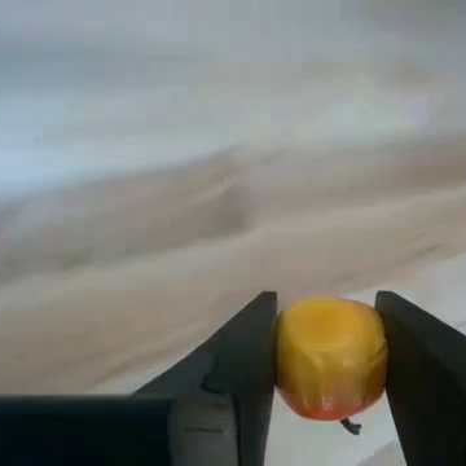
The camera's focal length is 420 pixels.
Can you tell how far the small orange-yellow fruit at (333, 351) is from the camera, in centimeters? Around 8.8 centimeters.
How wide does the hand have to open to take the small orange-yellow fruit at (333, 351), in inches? Close to 0.9 inches.
